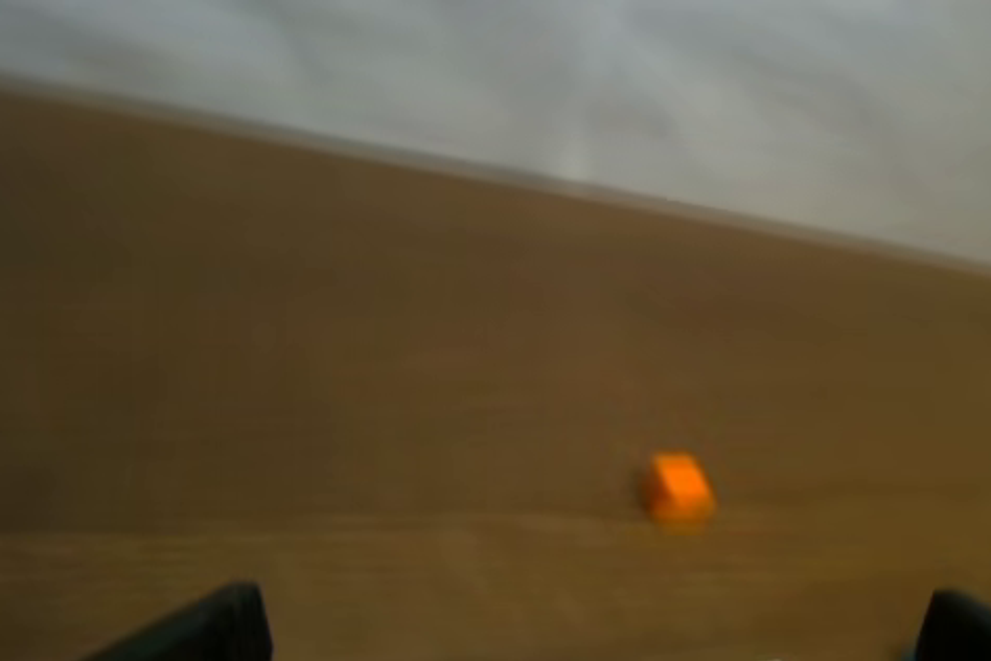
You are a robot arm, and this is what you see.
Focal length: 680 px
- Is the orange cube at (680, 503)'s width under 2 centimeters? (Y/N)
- N
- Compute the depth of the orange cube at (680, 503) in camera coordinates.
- 38.3 centimeters
